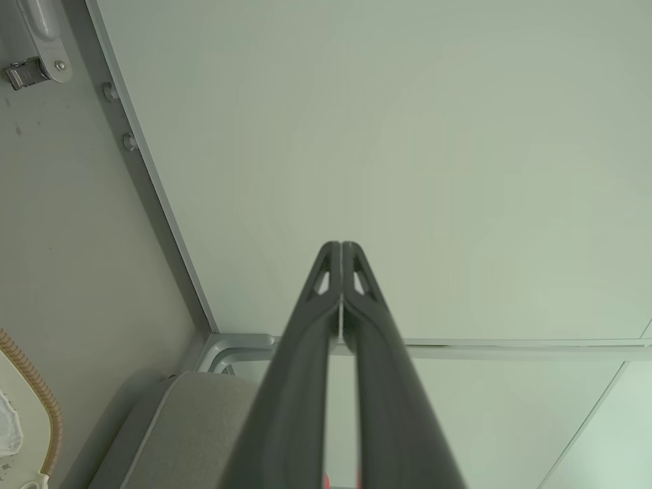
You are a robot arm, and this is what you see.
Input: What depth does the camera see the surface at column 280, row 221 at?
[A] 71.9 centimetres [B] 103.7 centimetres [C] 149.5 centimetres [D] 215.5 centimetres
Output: A
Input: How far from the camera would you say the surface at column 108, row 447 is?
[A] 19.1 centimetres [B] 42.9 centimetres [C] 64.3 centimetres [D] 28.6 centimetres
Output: C
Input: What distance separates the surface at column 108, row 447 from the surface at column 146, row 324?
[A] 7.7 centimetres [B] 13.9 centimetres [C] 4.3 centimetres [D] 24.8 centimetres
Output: D
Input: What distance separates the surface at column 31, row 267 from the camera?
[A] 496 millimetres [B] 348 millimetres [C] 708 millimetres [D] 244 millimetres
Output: A
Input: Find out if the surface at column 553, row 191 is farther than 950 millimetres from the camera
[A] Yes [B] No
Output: B
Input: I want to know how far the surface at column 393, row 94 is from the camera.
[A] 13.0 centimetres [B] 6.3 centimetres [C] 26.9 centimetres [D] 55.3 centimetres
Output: D
